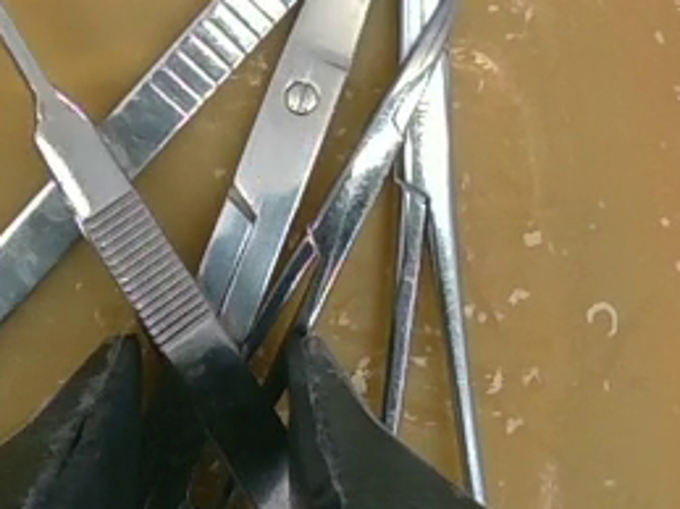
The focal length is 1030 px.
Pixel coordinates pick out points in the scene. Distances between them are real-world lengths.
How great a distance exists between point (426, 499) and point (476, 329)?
7.7cm

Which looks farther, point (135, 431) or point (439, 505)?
point (135, 431)

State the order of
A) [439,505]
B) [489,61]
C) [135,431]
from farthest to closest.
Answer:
[489,61]
[135,431]
[439,505]

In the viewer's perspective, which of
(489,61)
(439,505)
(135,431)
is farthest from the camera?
(489,61)

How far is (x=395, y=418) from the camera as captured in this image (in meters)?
0.163

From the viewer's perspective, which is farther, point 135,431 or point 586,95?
point 586,95

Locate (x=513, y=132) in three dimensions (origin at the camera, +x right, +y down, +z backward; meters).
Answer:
(0.027, -0.019, -0.162)

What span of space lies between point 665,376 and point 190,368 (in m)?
0.080

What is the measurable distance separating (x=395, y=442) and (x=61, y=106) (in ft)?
0.223

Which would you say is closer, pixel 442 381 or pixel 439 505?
pixel 439 505

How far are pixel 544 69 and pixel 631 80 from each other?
0.015m

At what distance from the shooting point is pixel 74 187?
139 millimetres

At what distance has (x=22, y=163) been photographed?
14.6 centimetres

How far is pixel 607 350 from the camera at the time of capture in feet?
0.562

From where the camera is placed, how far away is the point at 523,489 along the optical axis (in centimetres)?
17.2

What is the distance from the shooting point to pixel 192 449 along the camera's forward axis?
0.500 ft

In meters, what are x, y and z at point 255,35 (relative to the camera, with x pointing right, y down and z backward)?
(-0.012, -0.032, -0.148)

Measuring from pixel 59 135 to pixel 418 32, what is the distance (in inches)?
2.21

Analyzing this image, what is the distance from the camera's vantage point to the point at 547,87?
162mm

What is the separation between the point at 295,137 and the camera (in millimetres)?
150

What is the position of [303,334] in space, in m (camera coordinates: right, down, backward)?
(-0.006, 0.011, -0.149)

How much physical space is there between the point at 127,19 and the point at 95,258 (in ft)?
0.117

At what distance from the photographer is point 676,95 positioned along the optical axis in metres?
0.167
